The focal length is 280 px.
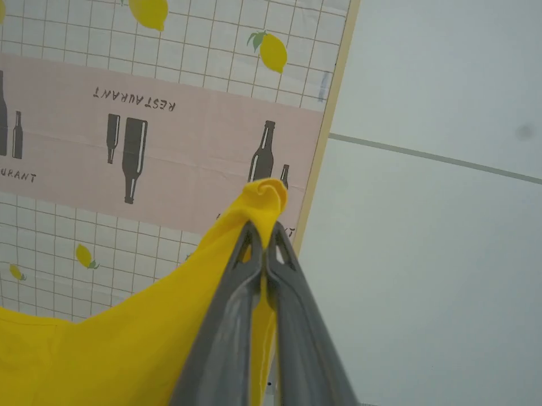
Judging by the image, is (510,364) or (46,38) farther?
(510,364)

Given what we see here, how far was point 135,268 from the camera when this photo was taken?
60.6 cm

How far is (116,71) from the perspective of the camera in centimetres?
53.3

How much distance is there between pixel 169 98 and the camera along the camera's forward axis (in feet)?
1.79

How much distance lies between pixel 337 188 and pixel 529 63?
20.80 inches

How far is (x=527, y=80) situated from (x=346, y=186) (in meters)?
0.49

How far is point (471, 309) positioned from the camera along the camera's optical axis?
804mm

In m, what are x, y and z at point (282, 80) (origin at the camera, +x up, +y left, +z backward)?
(0.243, -0.024, -0.552)

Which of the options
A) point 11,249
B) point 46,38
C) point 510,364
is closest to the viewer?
point 46,38

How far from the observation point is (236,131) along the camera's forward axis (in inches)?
22.17

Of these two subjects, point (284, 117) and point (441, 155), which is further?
point (441, 155)

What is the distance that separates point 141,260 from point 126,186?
0.17 m

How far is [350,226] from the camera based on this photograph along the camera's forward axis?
29.71 inches

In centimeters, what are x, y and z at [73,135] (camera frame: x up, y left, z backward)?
(14.2, 41.1, -55.4)

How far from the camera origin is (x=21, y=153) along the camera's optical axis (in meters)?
0.56

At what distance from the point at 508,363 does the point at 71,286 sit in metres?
1.23

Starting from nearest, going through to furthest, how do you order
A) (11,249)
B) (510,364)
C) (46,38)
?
(46,38)
(11,249)
(510,364)

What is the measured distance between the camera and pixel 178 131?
1.832ft

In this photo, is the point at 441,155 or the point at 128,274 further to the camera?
the point at 441,155

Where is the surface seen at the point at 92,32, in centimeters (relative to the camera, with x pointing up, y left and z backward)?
(33.5, 35.0, -51.8)

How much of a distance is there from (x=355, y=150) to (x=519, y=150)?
1.316 feet

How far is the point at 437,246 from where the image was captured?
30.19 inches

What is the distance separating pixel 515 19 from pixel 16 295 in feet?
4.38
